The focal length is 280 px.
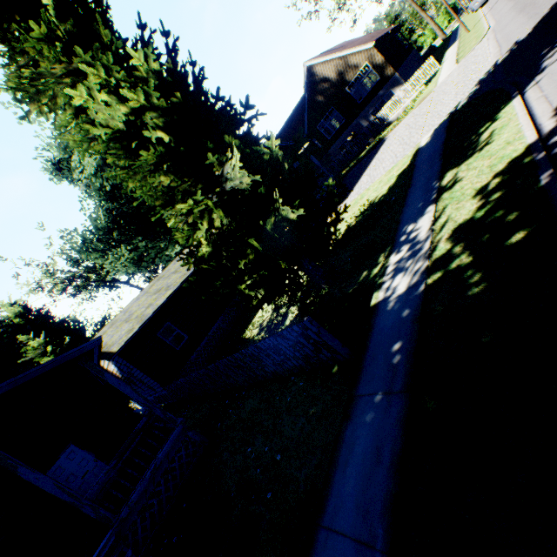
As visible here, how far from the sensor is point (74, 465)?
34.6 ft

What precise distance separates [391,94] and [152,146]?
4470 cm

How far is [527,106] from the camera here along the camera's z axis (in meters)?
6.90

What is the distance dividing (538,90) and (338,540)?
10486 mm

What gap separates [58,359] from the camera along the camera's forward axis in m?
7.16

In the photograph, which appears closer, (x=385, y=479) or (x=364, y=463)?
(x=385, y=479)

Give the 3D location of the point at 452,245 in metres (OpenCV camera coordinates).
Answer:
(3.31, -0.62, 5.31)

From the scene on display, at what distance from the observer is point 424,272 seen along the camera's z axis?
17.9 feet

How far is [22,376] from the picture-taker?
6680 millimetres

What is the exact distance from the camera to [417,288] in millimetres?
5289

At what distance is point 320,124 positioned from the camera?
36062mm

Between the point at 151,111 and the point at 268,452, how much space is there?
8.16 m

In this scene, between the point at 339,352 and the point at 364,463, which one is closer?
the point at 364,463

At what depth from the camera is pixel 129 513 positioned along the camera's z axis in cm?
719

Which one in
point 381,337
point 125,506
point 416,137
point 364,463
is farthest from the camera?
point 416,137

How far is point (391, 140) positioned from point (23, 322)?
2193 inches

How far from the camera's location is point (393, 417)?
3.77m

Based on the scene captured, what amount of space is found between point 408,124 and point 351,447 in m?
19.8

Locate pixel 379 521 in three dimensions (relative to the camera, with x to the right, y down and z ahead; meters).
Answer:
(1.10, 2.64, 3.02)

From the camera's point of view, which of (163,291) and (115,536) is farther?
(163,291)

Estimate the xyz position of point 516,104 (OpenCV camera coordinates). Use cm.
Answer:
(614, -448, 718)

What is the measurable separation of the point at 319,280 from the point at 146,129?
6.68 meters

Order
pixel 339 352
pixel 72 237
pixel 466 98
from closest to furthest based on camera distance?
1. pixel 339 352
2. pixel 466 98
3. pixel 72 237
